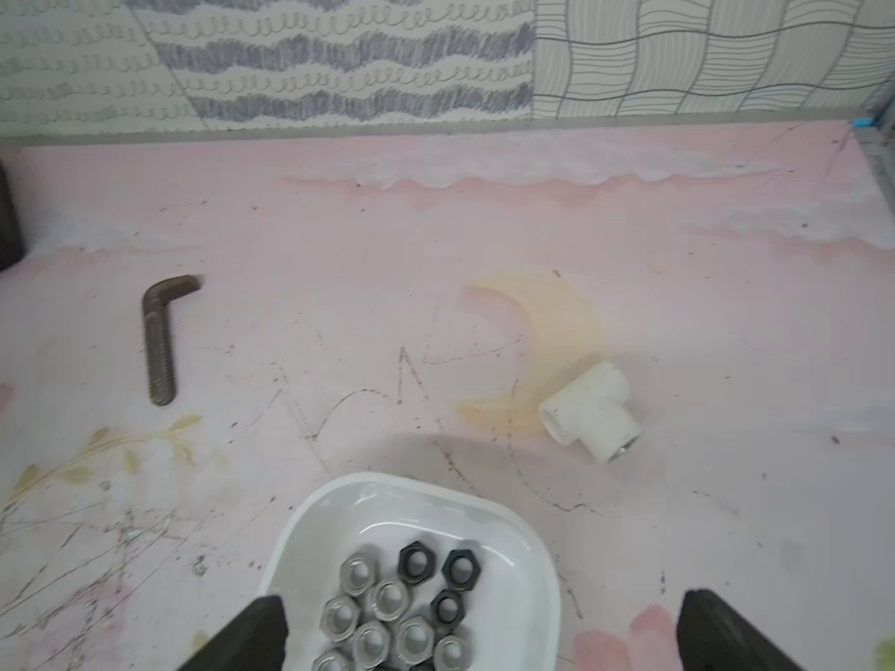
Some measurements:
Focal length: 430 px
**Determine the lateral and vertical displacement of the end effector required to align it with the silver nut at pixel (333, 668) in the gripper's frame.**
Left 95mm / down 195mm

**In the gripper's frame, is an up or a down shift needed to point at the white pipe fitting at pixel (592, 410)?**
Down

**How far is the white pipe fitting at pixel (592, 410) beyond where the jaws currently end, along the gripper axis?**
About 230mm

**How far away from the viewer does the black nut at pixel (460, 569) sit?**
About 296mm

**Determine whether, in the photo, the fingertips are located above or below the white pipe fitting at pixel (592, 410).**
Below

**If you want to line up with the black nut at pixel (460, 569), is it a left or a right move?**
Left

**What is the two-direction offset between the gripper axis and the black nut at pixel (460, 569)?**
Left 13mm / down 157mm

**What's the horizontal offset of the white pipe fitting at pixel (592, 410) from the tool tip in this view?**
Right 88mm

